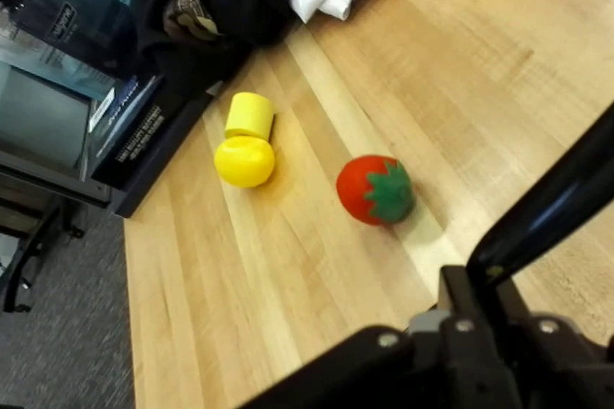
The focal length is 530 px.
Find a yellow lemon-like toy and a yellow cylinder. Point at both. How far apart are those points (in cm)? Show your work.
Yellow lemon-like toy: pixel (244, 162), depth ~ 42.8 cm
Yellow cylinder: pixel (250, 116), depth ~ 45.5 cm
Difference in the image plane ~ 4.3 cm
Depth difference = 45.5 - 42.8 = 2.7 cm
Distance = sqrt(difference in the image plane**2 + depth difference**2) = sqrt(4.3**2 + 2.7**2) = 5.1 cm
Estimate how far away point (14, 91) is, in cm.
342.1
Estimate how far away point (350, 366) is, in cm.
10.8
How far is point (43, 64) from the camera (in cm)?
67.8
